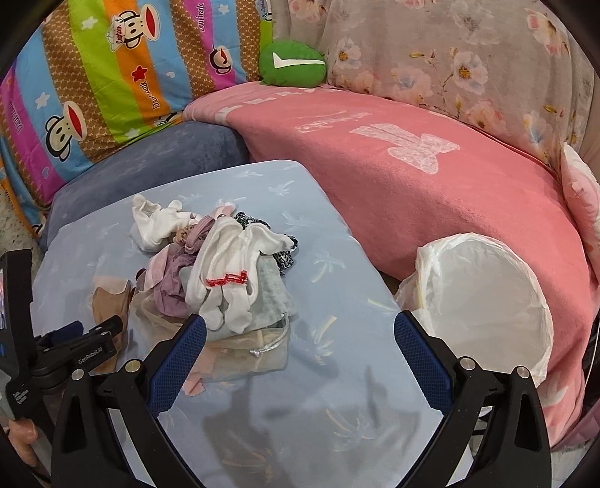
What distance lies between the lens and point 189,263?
0.196m

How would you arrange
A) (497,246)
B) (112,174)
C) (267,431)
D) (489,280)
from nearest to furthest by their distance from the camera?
(267,431)
(497,246)
(489,280)
(112,174)

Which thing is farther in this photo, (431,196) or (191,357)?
(431,196)

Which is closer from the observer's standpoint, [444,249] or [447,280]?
[444,249]

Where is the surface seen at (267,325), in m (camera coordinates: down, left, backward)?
(0.063, 0.029, -0.192)

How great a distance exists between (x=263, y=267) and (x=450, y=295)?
0.347 meters

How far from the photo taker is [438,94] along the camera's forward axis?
2.154ft

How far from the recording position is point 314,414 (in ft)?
0.525

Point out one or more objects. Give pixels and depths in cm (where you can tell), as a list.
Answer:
- white bag-lined bin (487, 300): 30.9 cm
- green cushion (293, 64): 87.3 cm
- pink blanket (412, 180): 34.7 cm
- striped cartoon quilt (94, 86)

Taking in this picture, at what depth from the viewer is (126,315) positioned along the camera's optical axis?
20.9 centimetres

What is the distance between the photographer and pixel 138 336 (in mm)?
199

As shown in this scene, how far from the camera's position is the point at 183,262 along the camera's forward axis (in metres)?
0.195

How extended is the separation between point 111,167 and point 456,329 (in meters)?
1.077

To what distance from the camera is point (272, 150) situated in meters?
0.563

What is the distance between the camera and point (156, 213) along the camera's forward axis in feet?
0.865

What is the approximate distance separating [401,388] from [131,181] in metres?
0.718

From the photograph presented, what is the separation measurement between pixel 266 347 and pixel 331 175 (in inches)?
14.81

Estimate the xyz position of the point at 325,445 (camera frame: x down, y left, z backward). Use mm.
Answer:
(157, -19, -140)
